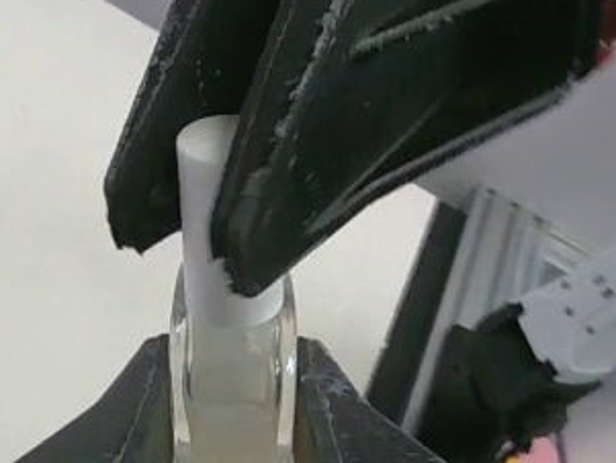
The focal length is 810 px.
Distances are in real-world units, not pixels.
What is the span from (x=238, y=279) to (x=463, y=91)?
55 mm

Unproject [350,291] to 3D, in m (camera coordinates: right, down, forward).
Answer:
(0.037, 0.054, 0.720)

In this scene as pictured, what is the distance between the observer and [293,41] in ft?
0.363

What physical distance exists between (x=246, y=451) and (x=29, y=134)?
604 millimetres

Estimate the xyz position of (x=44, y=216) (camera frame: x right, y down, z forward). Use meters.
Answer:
(-0.213, -0.012, 0.634)

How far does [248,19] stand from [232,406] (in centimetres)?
6.1

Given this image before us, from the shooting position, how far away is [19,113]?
27.11 inches

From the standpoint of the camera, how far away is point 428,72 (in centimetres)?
13.3

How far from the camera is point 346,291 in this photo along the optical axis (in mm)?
718

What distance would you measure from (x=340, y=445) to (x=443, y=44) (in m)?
0.070

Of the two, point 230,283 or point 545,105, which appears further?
point 545,105

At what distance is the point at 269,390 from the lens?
0.428 ft

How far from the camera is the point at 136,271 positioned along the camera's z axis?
63.8 cm

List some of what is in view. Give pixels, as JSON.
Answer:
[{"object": "small clear bottle", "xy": [234, 418]}]

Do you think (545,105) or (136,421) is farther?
(545,105)

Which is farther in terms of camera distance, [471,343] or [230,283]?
[471,343]

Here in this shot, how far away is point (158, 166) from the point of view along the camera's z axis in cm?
12.0

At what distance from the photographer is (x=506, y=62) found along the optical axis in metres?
0.147
